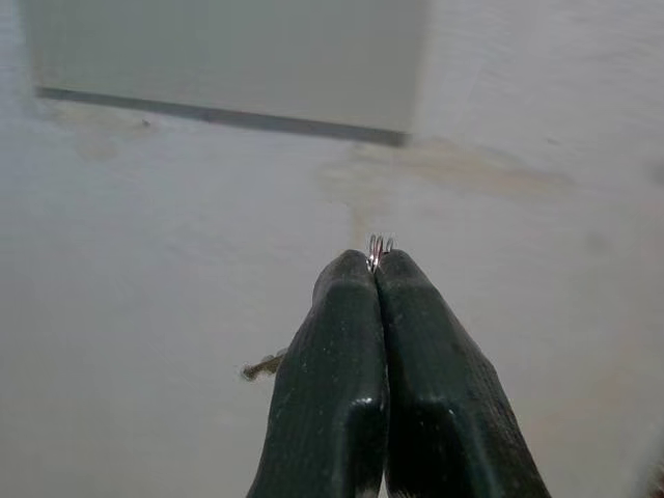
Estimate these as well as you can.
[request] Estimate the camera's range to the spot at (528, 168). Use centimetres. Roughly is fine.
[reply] Close to 33 cm.
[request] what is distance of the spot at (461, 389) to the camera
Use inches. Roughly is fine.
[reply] It's about 2 in away.
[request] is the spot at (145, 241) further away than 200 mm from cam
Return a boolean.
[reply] true
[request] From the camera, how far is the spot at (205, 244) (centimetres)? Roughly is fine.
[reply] 42 cm.
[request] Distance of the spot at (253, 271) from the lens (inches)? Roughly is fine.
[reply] Depth: 17 in.
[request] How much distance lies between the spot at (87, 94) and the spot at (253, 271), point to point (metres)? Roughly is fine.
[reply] 0.23 m
